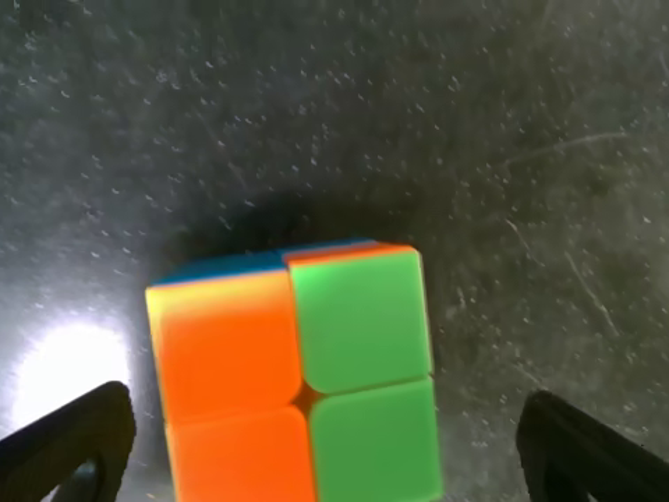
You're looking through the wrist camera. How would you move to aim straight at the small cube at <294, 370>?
left by 0.3 in; up by 0.4 in
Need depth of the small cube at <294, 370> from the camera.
approx. 3.6 in
